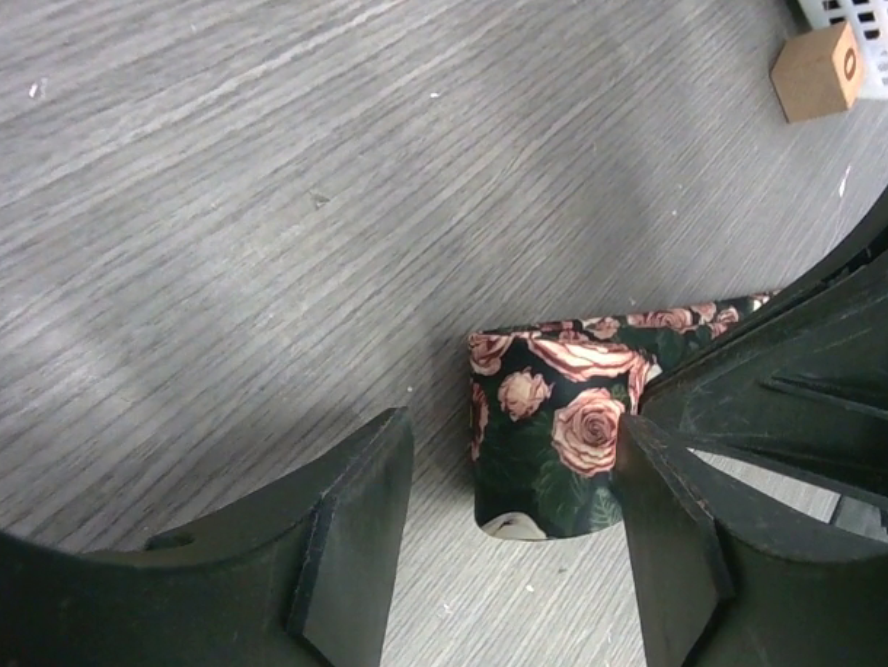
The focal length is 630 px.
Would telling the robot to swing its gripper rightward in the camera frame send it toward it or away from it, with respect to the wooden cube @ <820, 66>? toward it
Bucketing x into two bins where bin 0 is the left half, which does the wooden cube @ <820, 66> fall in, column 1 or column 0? column 1
